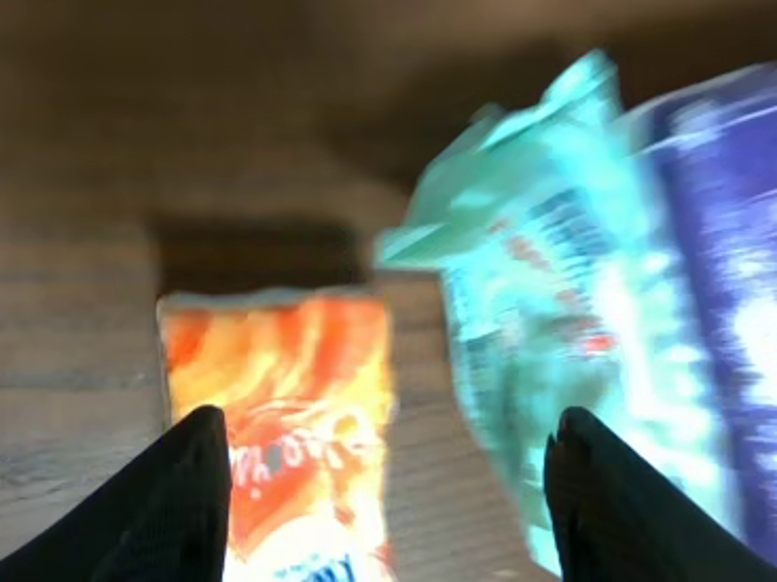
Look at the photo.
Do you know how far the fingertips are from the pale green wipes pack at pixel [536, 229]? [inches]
3
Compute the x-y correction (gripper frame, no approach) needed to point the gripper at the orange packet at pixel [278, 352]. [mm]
left: 23, then down: 23
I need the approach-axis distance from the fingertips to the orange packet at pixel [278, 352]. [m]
0.05
